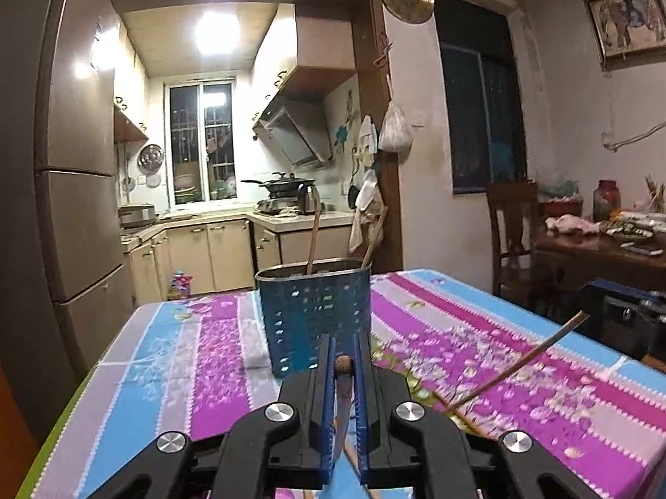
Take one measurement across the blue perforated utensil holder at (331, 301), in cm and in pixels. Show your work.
Actual span ≈ 14.2 cm
Edge pixels: (264, 324), (370, 305)
Span in the image = √((370 − 264)² + (324 − 305)²) = 108 px
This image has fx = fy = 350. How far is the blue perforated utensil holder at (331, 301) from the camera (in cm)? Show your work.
Depth = focal length × actual span / span in the image = 350 × 14.2 / 108 = 46.0 cm
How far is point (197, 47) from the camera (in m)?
2.535
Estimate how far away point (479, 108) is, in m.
1.998
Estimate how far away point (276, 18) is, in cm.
207.5
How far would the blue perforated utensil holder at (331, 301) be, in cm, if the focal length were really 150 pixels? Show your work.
Depth = focal length × actual span / span in the image = 150 × 14.2 / 108 = 19.7 cm
